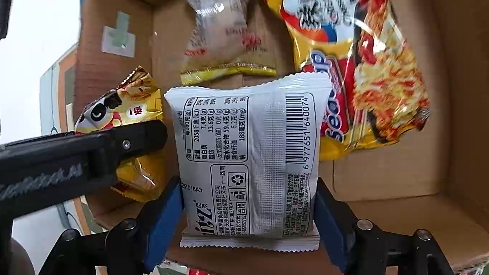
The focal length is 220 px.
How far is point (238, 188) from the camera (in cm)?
10.4
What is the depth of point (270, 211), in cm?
10.4
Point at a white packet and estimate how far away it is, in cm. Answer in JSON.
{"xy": [247, 144], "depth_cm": 10.0}
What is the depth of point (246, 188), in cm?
10.3
